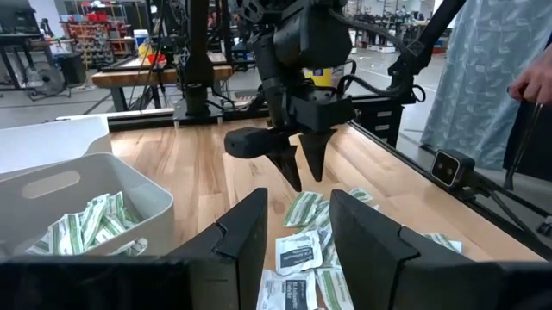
With respect to the fingers, the white bin at <50, 192> is located on the left.
The straight-line distance between the gripper tips and the green-and-white strip packet at <302, 210> is 27.2 cm.
Looking down the gripper's axis, the fingertips are behind the white bin at <50, 192> by 21.0 cm.
